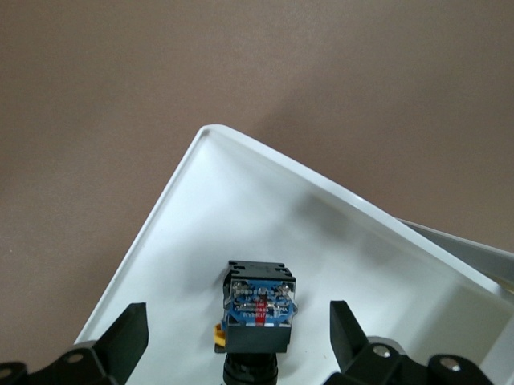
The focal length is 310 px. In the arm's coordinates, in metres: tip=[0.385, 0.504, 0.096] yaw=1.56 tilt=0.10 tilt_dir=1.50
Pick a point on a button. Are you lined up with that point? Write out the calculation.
Button: pixel (259, 310)
Going straight down, the gripper lands at: (238, 306)
Gap right in the image ~ 0.009 m
Gap up in the image ~ 0.004 m
Image right, in the arm's axes = (cos(yaw), sin(yaw)) = (cos(1.56), sin(1.56)) = (0.011, 1.000)
Image up, in the arm's axes = (-sin(yaw), cos(yaw)) = (-1.000, 0.011)
Move = gap right * image right + gap up * image up = 0.009 * (0.011, 1.000) + 0.004 * (-1.000, 0.011) = (-0.004, 0.009) m
Goal = tip + move = (0.385, 0.504) + (-0.004, 0.009) = (0.381, 0.513) m
Distance to move = sqrt((-0.004)**2 + 0.009**2) = 0.010 m
Lined up (within 0.02 m)? 0.010 < 0.02, so yes
